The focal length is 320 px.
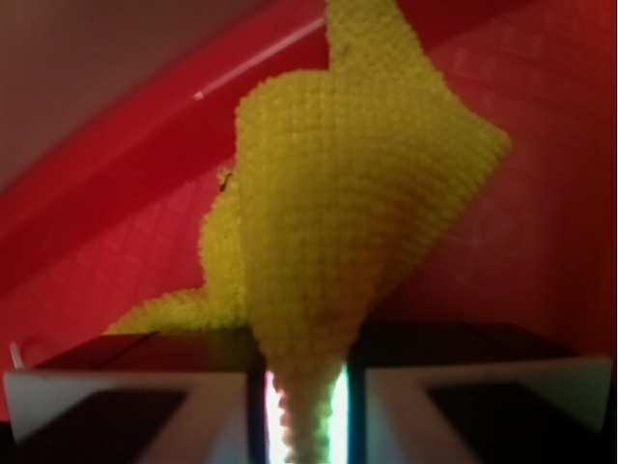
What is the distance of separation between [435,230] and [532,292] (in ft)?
0.08

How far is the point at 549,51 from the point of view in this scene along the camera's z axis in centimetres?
6.1

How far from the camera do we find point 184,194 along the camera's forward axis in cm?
7.7

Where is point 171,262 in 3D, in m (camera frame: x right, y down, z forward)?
(-0.030, 0.006, 0.078)

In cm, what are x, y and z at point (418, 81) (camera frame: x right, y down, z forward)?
(2.5, -3.1, 6.3)

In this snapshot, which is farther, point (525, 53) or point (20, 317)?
point (20, 317)

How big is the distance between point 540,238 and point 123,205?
9.6 centimetres

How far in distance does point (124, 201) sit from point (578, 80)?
10.8 centimetres

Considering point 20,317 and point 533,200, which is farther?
point 20,317

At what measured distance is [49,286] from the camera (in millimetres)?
85

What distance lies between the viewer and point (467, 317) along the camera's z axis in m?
0.07

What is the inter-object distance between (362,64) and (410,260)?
0.134 feet

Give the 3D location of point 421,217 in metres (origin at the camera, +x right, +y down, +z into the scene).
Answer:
(0.025, -0.004, 0.062)

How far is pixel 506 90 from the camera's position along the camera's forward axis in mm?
63

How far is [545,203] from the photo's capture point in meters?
0.06

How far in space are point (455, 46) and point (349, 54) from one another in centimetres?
2.4

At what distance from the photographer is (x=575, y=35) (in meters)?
0.06

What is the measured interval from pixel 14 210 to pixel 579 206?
14.0 centimetres

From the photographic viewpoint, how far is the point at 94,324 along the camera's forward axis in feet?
0.27

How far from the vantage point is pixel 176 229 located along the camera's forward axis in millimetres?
78
